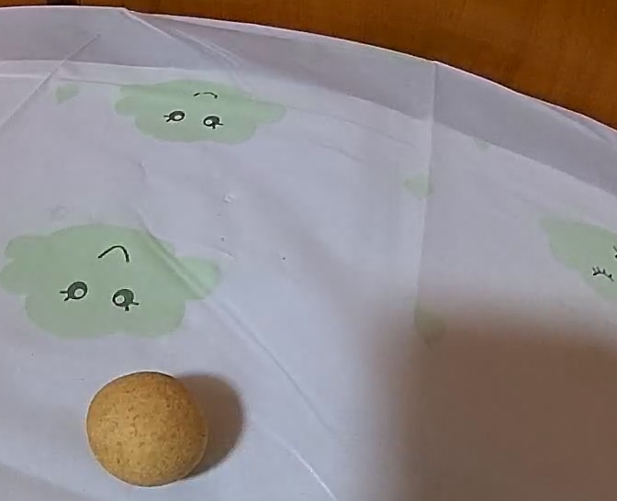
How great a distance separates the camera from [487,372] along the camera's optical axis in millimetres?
158

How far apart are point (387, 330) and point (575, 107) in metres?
0.23

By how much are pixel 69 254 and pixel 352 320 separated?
87mm

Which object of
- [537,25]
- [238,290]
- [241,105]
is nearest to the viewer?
[238,290]

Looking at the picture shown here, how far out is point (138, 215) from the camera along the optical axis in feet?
0.59

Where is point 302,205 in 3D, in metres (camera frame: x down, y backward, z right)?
(-0.016, -0.192, -0.002)

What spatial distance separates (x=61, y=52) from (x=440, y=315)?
213 millimetres

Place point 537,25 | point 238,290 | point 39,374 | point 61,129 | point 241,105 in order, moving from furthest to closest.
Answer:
1. point 537,25
2. point 241,105
3. point 61,129
4. point 238,290
5. point 39,374

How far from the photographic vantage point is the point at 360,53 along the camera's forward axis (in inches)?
11.06

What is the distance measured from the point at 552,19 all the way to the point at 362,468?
0.26 m

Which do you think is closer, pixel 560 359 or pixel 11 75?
pixel 560 359

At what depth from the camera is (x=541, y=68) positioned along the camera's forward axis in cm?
29.2

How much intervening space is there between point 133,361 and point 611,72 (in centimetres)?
29.4

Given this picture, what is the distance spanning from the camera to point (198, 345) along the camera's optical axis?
0.15 meters

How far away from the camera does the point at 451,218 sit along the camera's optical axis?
201 mm

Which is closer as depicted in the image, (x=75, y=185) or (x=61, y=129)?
(x=75, y=185)

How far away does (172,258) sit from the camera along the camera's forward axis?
168mm

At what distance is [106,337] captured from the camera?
0.14 m

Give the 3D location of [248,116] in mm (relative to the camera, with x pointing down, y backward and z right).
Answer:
(-55, -225, -22)

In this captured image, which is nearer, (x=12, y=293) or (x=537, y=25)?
(x=12, y=293)

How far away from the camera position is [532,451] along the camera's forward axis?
143 mm

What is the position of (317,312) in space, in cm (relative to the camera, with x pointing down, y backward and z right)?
(1.8, -16.2, 0.2)
